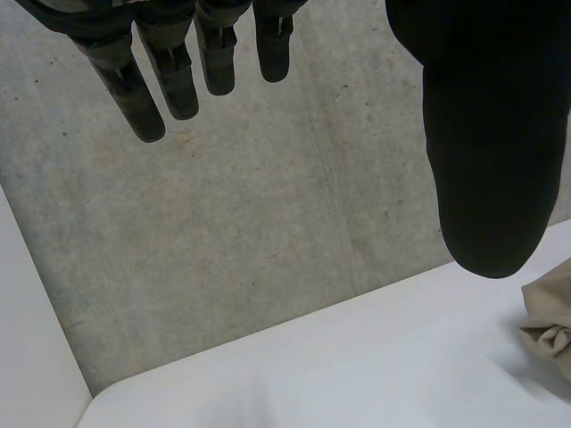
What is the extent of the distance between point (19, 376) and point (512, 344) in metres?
0.69

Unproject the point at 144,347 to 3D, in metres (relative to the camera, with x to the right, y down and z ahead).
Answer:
(-0.273, 0.252, 0.673)

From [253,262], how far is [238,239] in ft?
0.18

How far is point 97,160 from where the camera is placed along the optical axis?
2.025ft

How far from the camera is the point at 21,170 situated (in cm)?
59.8

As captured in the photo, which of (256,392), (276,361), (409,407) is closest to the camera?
(409,407)

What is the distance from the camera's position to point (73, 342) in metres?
0.65

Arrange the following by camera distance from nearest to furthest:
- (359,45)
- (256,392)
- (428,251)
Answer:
(256,392) → (359,45) → (428,251)

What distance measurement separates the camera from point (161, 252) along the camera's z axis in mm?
658

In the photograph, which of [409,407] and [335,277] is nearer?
[409,407]

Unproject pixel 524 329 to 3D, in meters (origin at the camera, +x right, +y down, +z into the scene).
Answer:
(0.288, 0.136, 0.420)

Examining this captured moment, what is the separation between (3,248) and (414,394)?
0.65 m

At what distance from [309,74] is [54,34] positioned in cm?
44.1

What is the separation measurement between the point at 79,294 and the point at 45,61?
0.41 metres

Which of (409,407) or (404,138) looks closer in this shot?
(409,407)

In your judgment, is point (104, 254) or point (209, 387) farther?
point (104, 254)

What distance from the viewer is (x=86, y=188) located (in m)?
0.62

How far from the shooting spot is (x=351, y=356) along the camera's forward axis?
54.6 cm

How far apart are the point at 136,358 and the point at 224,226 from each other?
1.006ft

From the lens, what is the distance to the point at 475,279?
2.202 feet

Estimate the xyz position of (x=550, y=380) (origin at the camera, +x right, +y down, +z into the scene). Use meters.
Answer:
(0.302, 0.187, 0.397)

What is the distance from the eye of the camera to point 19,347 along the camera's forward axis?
1.691ft

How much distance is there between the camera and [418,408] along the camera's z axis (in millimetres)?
408
